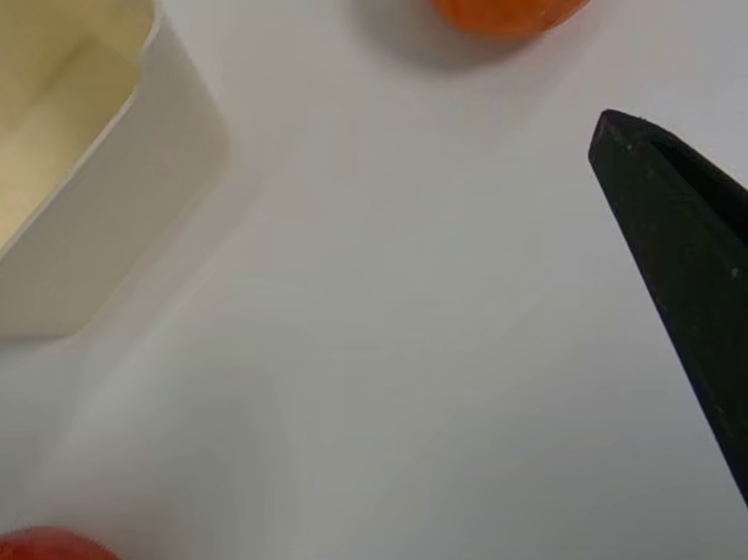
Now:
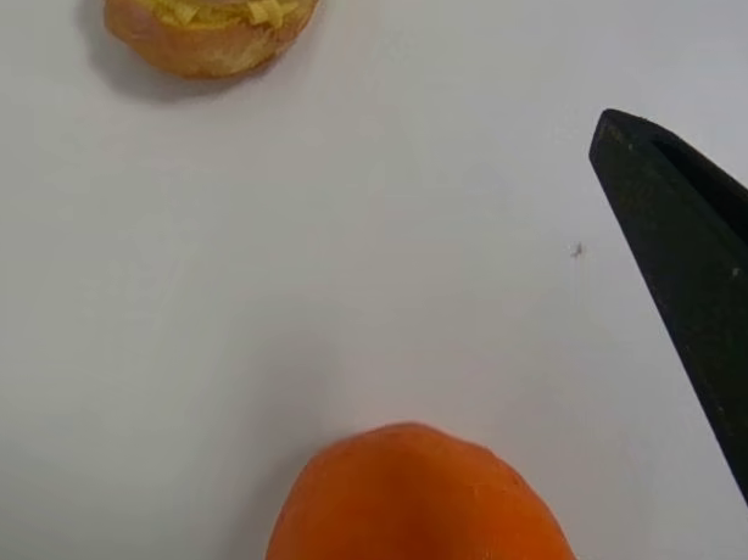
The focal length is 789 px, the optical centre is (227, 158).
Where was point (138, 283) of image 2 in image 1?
out of view
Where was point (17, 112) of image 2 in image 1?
out of view
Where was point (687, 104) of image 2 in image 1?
out of view
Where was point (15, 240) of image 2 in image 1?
out of view
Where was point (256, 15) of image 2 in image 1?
out of view
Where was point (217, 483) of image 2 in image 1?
out of view
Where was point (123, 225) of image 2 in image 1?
out of view
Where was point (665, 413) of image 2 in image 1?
out of view
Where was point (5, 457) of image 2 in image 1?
out of view
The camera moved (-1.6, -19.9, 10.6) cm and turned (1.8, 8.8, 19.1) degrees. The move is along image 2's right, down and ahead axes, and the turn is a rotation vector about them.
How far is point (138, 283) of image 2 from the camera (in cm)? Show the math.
In image 1: out of view, so can't triangulate
Depth by eye ≈ 25.4 cm
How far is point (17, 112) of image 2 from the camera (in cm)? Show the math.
In image 1: out of view, so can't triangulate
Depth by eye ≈ 27.5 cm
